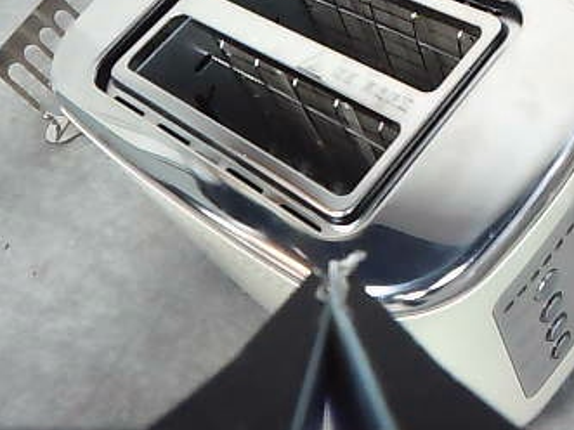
> need distance the spot at (515, 219) to the spot at (92, 396)
A: 0.331 m
B: 1.005 m
C: 0.577 m
D: 1.751 m
A
> what is distance of the spot at (92, 396) to the camera
A: 1.555 m
B: 0.504 m
C: 0.885 m
D: 0.287 m
B
> What is the depth value of the spot at (351, 351)?
A: 0.150 m
B: 0.106 m
B
> Along the viewing direction, how far away is the spot at (514, 4)?
A: 0.295 m
B: 0.420 m
A
